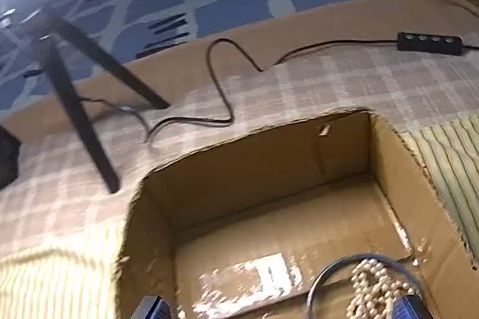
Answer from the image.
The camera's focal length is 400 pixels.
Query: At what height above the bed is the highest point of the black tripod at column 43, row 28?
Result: 15.2 centimeters
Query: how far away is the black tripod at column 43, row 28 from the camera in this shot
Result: 26.8 centimeters
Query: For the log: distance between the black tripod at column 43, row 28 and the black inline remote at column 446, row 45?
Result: 38.1 centimeters
